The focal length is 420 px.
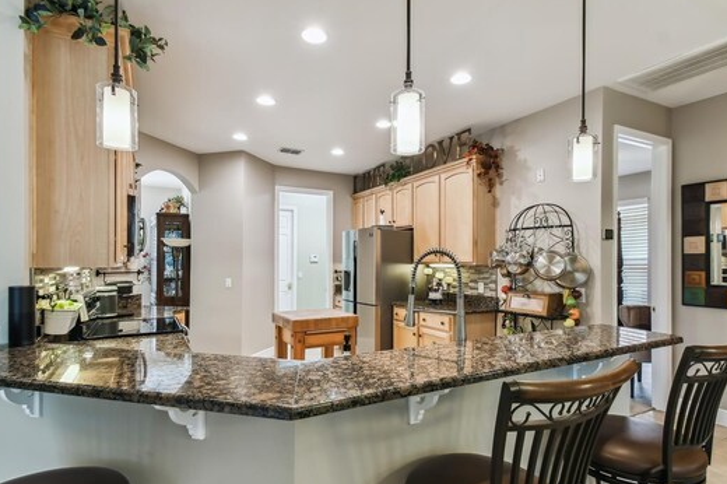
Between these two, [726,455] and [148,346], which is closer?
[148,346]

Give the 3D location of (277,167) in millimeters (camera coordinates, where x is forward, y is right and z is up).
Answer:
(5972, -1222, 1055)

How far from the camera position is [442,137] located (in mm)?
4757

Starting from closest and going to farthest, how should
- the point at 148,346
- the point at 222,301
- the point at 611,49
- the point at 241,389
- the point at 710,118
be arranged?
1. the point at 241,389
2. the point at 148,346
3. the point at 611,49
4. the point at 710,118
5. the point at 222,301

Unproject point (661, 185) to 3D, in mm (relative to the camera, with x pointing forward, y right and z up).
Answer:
(3768, 2688, 504)

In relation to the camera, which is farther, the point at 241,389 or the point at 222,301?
the point at 222,301

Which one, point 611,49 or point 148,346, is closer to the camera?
point 148,346

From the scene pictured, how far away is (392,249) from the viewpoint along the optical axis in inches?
190

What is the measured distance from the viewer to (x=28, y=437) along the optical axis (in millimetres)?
1449

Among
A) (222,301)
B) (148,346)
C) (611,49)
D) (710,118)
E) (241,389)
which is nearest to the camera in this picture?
(241,389)

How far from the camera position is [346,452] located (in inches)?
49.1

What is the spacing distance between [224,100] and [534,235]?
118 inches

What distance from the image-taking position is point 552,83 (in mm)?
3243

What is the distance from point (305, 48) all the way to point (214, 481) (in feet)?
8.16

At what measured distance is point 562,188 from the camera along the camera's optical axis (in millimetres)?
3564

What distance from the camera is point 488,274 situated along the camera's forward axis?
4332 millimetres

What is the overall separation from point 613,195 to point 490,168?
1.15 meters

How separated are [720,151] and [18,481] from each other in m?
4.80

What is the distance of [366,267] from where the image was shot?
4.92 m

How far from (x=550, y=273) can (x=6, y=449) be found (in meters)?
3.48

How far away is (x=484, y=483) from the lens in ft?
3.86

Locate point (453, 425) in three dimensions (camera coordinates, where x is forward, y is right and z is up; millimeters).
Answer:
(1492, 331, -674)

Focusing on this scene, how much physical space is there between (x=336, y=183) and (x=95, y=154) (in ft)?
14.8
